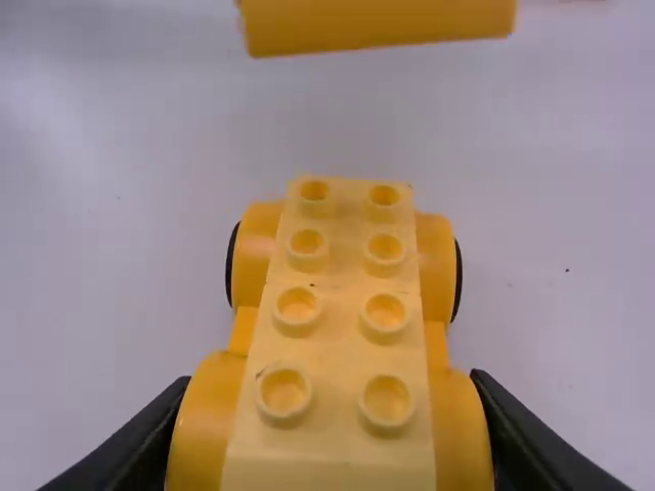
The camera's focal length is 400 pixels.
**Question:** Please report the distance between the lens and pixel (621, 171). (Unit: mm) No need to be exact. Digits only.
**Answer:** 177

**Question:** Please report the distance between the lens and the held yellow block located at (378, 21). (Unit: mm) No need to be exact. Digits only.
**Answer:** 46

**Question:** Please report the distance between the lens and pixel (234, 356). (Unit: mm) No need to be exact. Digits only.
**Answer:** 79

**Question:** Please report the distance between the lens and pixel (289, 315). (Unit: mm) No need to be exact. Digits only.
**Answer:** 75

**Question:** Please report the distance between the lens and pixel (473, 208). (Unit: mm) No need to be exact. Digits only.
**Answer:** 157

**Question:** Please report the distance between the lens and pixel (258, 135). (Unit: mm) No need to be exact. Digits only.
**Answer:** 187

